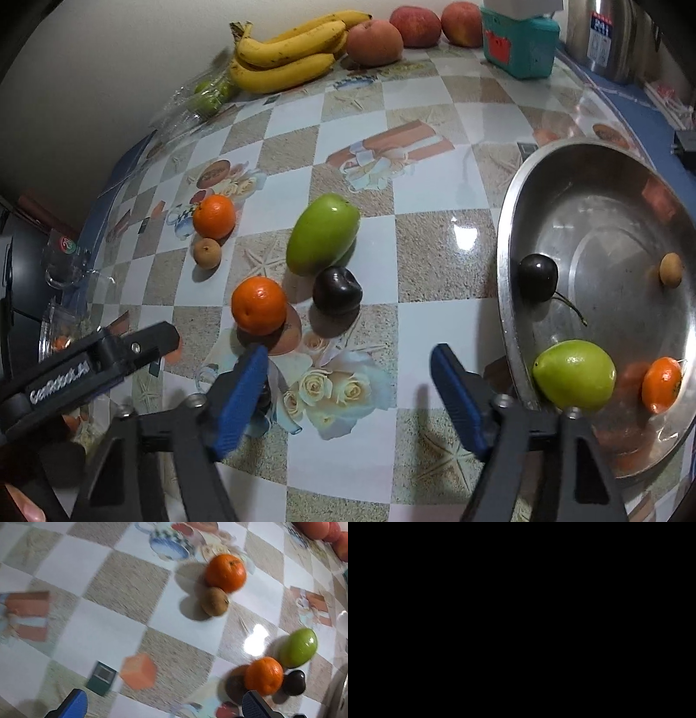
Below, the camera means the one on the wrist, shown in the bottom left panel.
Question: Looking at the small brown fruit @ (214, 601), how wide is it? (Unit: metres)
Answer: 0.024 m

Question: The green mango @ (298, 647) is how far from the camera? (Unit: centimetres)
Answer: 14.8 cm

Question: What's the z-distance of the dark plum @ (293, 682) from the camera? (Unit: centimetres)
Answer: 15.2 cm

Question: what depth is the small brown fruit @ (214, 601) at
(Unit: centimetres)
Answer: 15.2 cm

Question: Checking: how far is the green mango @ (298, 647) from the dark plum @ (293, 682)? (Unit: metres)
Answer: 0.036 m

